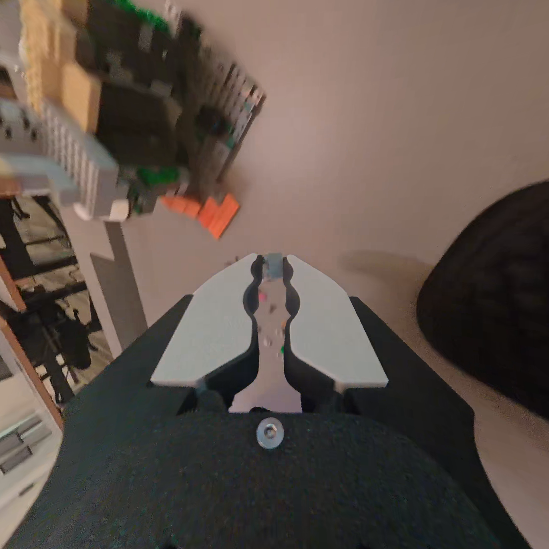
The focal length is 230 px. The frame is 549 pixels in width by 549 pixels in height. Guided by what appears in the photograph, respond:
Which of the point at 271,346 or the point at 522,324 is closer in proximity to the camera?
the point at 522,324

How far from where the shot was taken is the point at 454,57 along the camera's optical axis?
0.120 metres

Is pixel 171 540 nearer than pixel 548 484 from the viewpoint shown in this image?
Yes

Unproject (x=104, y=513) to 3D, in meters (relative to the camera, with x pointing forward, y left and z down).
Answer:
(0.038, 0.028, 0.040)

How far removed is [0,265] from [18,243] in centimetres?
16.5

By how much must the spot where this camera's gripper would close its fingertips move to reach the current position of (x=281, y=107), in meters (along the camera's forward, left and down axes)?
(0.028, -0.007, -0.115)

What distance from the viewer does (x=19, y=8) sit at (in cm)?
28.2

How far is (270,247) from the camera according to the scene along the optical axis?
22.1 cm

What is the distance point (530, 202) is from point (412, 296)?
81 millimetres

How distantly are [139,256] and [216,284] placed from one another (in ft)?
0.993

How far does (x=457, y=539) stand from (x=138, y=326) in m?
0.488

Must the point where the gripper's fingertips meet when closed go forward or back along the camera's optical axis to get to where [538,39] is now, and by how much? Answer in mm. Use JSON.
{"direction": "back", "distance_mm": 38}

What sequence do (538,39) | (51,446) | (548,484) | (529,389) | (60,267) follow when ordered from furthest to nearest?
(51,446) > (60,267) > (548,484) > (529,389) > (538,39)

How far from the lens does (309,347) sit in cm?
7.3

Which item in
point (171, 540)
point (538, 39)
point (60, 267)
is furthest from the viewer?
point (60, 267)

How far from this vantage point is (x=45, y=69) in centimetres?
14.4

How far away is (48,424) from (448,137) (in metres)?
2.693

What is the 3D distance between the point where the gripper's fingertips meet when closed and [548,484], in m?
0.260

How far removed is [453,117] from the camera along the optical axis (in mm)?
128

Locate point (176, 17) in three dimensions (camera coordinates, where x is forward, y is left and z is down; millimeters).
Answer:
(170, 72, -189)

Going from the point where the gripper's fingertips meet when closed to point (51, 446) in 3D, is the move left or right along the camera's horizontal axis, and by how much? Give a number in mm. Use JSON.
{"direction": "left", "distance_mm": 3558}

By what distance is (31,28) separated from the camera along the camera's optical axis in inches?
5.19

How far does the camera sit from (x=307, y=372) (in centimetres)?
6.8

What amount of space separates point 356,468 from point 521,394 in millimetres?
169

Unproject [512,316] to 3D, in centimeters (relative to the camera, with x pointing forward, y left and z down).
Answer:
(13.0, -13.4, 2.4)

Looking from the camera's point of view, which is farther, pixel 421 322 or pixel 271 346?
pixel 271 346

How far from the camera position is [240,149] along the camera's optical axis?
20.0cm
